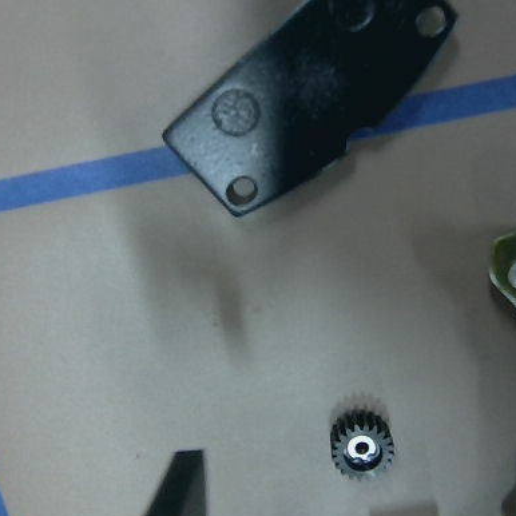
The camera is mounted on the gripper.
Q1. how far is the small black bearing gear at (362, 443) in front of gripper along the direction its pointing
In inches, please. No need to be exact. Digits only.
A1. 2

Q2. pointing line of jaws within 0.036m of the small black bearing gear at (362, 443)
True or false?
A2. True

